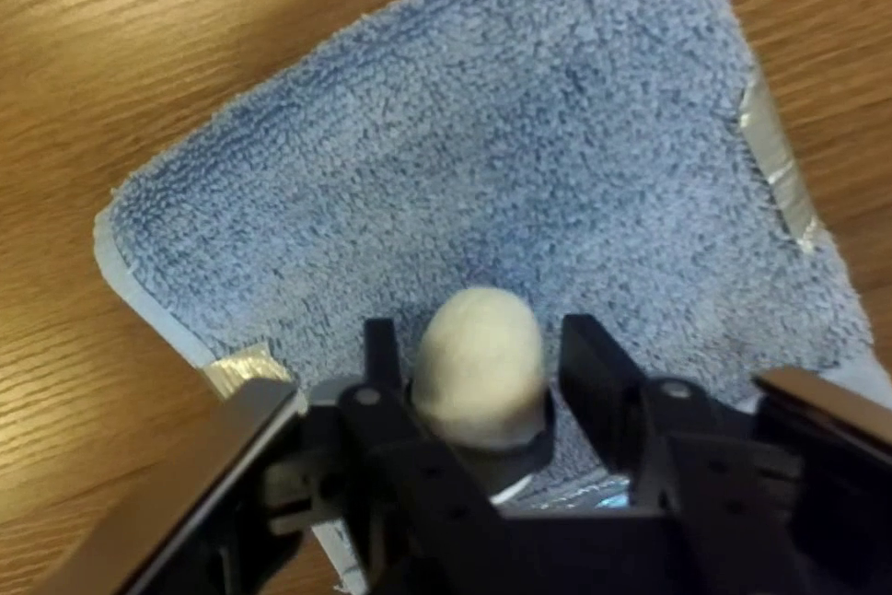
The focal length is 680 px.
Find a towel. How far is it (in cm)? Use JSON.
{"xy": [372, 198], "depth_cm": 18.0}
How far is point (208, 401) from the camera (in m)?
0.23
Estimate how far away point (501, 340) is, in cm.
15.0
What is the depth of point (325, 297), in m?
0.19
